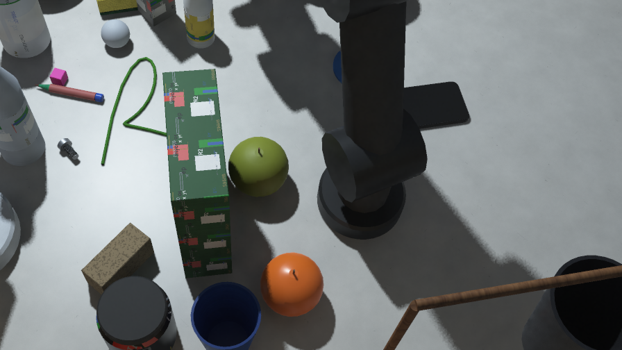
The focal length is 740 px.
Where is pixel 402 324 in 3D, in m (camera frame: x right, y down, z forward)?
(0.061, 0.100, 0.494)

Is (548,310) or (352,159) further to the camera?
(352,159)

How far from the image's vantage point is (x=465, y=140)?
3.608 ft

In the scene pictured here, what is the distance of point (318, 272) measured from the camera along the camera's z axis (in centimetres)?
91.6

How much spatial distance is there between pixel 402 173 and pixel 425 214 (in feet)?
0.51

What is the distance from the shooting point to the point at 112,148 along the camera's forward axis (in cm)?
104.6

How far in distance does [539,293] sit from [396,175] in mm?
275

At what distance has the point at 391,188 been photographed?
1.01 meters

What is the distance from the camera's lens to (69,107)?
3.521 feet

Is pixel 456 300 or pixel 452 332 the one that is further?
pixel 452 332

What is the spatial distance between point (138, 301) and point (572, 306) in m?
0.47

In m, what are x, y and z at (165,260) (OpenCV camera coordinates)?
(-0.192, 0.113, 0.970)

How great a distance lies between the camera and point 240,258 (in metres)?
0.98

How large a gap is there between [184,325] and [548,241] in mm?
511

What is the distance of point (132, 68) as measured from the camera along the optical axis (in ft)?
3.65

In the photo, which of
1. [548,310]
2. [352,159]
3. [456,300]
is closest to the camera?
[456,300]

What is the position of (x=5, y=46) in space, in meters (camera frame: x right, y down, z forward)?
(-0.451, -0.190, 1.090)

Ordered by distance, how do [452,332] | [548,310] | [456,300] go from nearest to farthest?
[456,300], [548,310], [452,332]

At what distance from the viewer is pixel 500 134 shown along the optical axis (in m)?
1.11

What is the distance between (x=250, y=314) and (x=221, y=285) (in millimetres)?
60

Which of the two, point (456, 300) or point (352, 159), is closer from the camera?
point (456, 300)

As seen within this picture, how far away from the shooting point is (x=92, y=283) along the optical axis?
92.3 centimetres

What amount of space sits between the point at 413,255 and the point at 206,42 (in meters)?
0.46
